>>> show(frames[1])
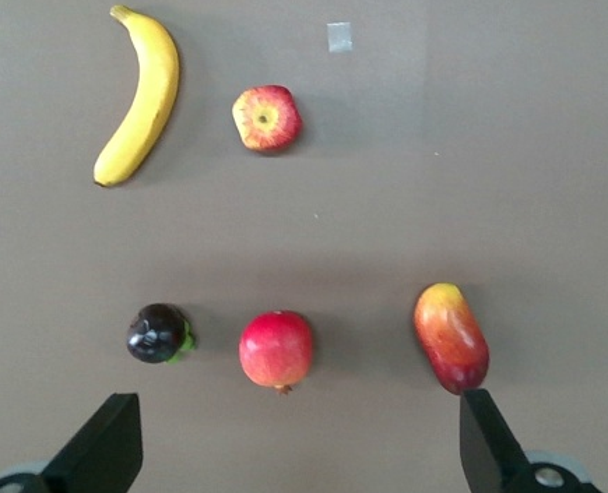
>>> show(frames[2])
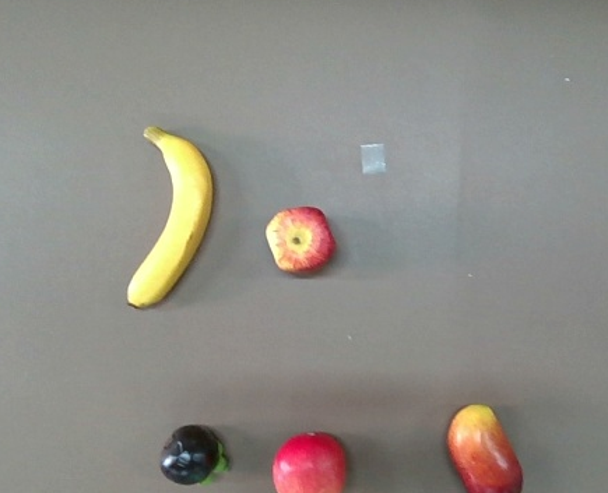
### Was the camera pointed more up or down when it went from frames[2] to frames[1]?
down

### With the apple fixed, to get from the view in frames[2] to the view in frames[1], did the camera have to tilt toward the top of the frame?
no

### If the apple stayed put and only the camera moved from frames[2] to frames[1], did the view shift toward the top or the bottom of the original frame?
the bottom

